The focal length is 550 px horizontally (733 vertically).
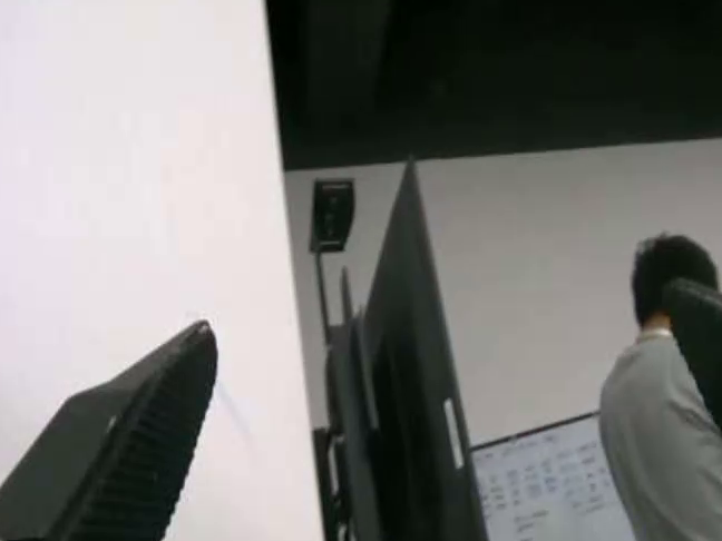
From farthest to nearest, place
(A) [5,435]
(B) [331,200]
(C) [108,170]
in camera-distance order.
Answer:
(B) [331,200]
(C) [108,170]
(A) [5,435]

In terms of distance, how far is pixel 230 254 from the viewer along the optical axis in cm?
94.2

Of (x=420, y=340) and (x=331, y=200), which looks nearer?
(x=420, y=340)

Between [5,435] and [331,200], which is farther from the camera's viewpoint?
[331,200]

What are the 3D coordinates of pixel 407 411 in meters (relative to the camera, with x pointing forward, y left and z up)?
(0.927, -0.083, -0.182)

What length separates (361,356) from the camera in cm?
103.0

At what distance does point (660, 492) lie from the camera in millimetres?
1269

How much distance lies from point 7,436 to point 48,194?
0.305 metres

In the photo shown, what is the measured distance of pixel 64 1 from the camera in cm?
108.1

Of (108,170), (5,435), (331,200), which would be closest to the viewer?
(5,435)

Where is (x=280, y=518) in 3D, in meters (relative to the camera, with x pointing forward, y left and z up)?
(0.812, 0.117, -0.276)

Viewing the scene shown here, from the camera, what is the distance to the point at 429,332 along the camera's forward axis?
2.873ft

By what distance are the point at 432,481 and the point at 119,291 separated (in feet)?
1.796

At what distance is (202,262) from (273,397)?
215 mm

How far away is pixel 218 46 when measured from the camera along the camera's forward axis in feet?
3.622

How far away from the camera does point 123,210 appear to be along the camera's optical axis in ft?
3.080

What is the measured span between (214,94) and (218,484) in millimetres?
552

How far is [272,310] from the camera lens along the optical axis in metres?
0.919

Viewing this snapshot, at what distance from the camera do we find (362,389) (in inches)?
40.03

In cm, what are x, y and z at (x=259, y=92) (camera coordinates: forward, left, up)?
(106.9, 19.4, 25.8)

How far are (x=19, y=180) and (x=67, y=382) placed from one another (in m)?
0.288

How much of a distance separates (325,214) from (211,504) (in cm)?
62.4
